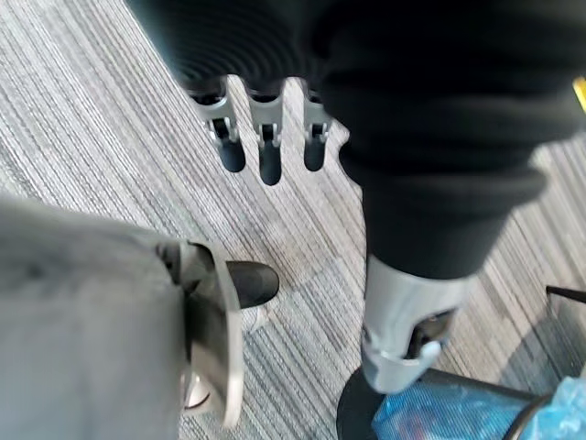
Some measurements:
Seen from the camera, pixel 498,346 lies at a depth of 58.7cm.
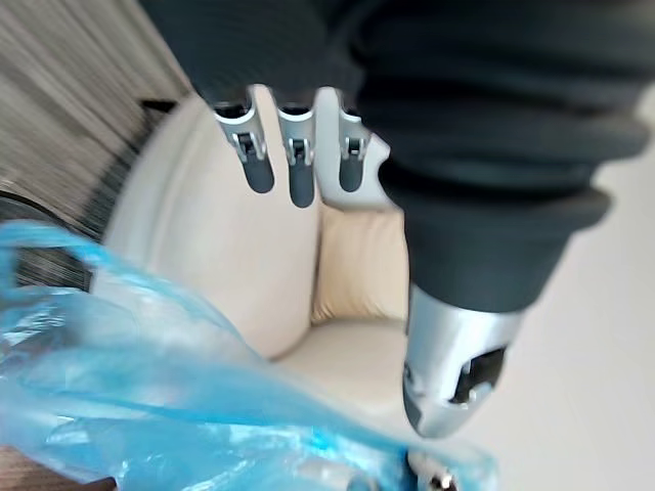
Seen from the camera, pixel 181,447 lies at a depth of 12.2cm.
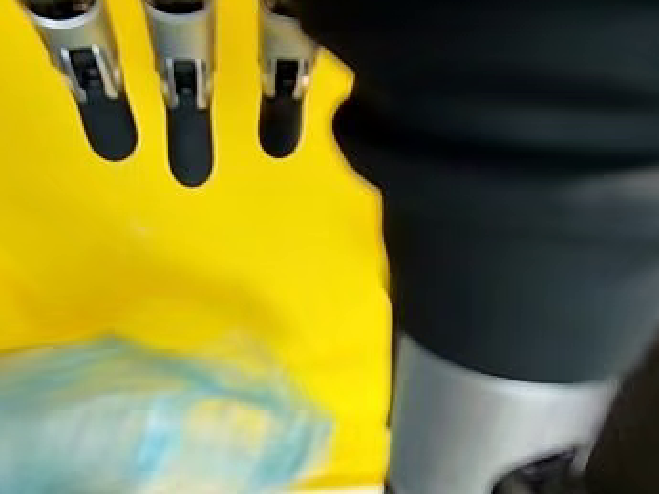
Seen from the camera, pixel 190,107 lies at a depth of 15.8cm.
